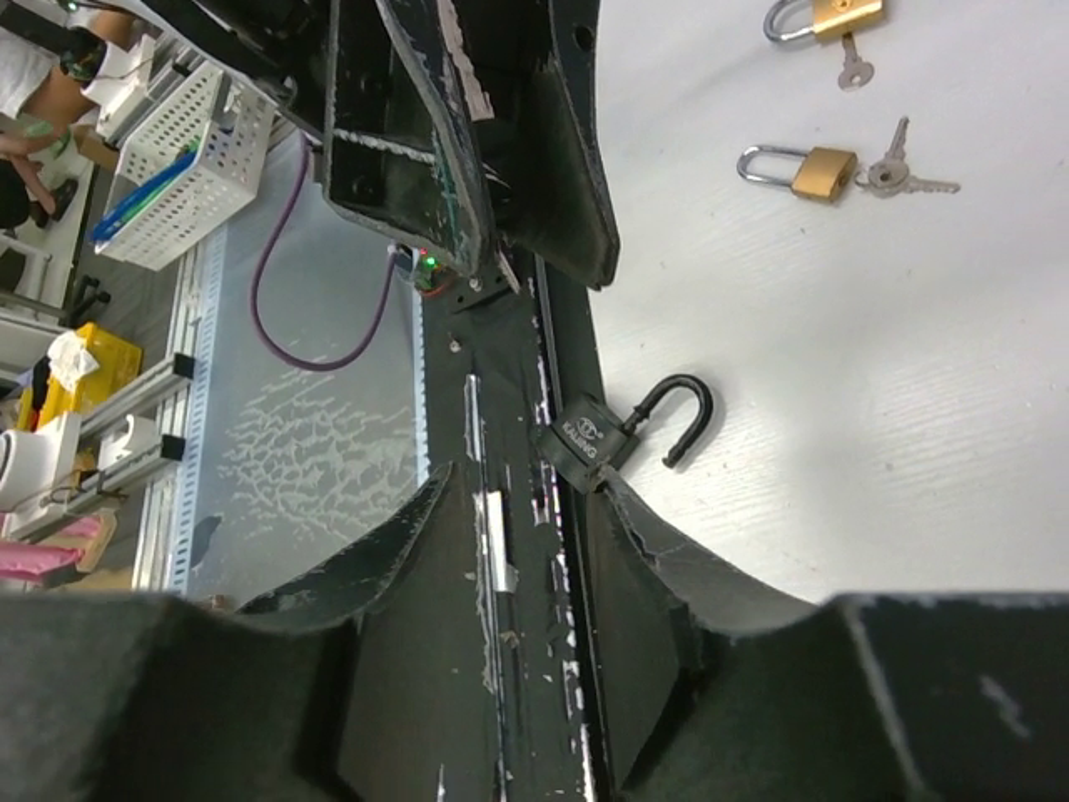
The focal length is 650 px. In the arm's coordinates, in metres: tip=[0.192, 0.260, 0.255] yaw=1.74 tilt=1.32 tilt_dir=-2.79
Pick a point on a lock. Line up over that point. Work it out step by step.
Lock: pixel (825, 171)
Spot straight below the gripper: (798, 574)
Gap right in the image ≈ 0.053 m
Gap up in the image ≈ 0.221 m
Image right, in the arm's axes = (cos(yaw), sin(yaw)) = (cos(1.74), sin(1.74)) = (-0.168, 0.986)
Image up, in the arm's axes = (-sin(yaw), cos(yaw)) = (-0.986, -0.168)
Move = gap right × image right + gap up × image up = 0.053 × (-0.168, 0.986) + 0.221 × (-0.986, -0.168) = (-0.227, 0.015) m
New position = tip + move = (0.192, 0.260) + (-0.227, 0.015) = (-0.035, 0.275) m
Distance to move = √((-0.227)² + 0.015²) = 0.227 m
Lined up before the move (within 0.02 m)? 0.227 ≥ 0.02, so no
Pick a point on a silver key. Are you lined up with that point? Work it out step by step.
Silver key: pixel (856, 74)
Spot straight below the gripper: (798, 574)
Gap right in the image ≈ 0.079 m
Gap up in the image ≈ 0.291 m
Image right, in the arm's axes = (cos(yaw), sin(yaw)) = (cos(1.74), sin(1.74)) = (-0.168, 0.986)
Image up, in the arm's axes = (-sin(yaw), cos(yaw)) = (-0.986, -0.168)
Move = gap right × image right + gap up × image up = 0.079 × (-0.168, 0.986) + 0.291 × (-0.986, -0.168) = (-0.300, 0.029) m
New position = tip + move = (0.192, 0.260) + (-0.300, 0.029) = (-0.108, 0.289) m
Distance to move = √((-0.300)² + 0.029²) = 0.301 m
Lined up (within 0.02 m)? 0.301 ≥ 0.02, so no
